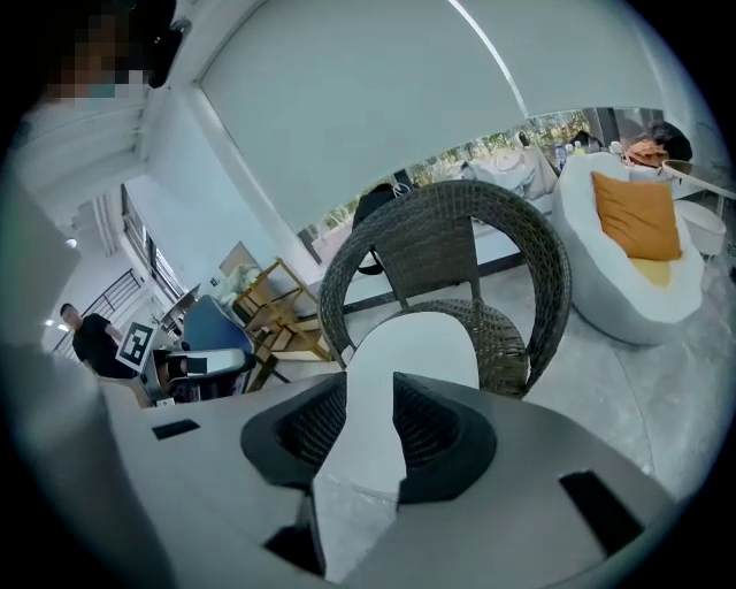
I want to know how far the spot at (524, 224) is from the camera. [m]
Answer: I'd estimate 0.220 m.
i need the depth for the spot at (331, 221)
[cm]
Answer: Its depth is about 125.0 cm.
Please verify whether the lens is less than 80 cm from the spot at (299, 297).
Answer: No
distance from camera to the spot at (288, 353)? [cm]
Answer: Looks like 113.3 cm.
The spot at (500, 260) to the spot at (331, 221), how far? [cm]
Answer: Around 116.3 cm, point to point.
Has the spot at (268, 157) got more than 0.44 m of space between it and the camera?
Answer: Yes
